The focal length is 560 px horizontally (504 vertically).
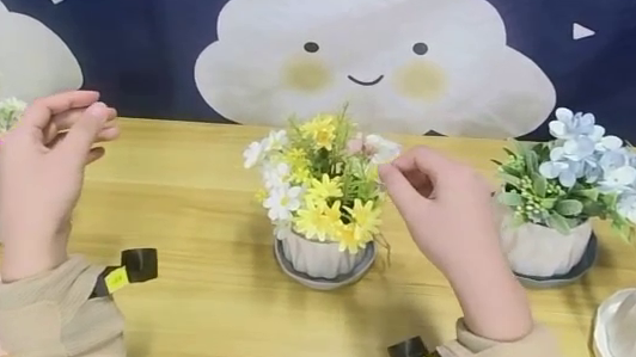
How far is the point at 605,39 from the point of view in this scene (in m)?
0.62

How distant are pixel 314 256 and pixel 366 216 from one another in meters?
0.11

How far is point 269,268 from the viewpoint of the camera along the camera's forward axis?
2.002ft

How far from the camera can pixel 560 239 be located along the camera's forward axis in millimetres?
560

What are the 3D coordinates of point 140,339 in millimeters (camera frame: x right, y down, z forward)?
(-171, 171, 567)

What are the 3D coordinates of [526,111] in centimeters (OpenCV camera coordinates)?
(26.7, -9.5, 71.3)

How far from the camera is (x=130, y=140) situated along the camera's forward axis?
2.627 feet

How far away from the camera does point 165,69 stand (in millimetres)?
732

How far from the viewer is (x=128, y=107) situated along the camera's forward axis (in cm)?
80.4

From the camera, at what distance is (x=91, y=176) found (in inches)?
29.65

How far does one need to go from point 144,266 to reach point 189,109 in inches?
15.67

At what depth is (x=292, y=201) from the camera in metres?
0.48

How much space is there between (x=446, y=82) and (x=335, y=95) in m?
0.14

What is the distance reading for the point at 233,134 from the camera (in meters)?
0.79

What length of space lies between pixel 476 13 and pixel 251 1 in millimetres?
260

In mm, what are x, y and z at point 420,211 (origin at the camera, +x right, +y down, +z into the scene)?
(70, 25, 391)
